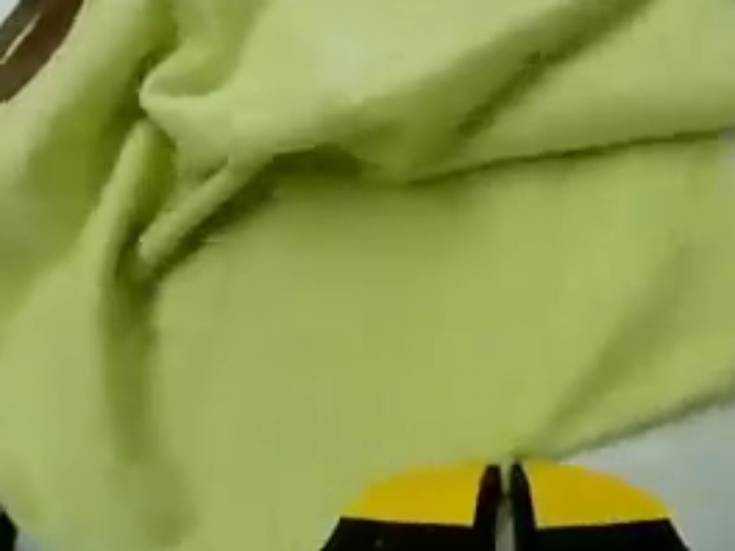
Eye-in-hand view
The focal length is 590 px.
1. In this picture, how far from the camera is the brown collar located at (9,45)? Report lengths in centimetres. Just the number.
23.1
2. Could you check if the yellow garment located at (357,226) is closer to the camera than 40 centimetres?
yep
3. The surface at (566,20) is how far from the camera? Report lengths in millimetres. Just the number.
160
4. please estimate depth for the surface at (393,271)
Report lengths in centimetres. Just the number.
15.3
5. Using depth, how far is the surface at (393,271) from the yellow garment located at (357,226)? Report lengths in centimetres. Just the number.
1.7
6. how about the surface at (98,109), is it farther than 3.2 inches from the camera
yep
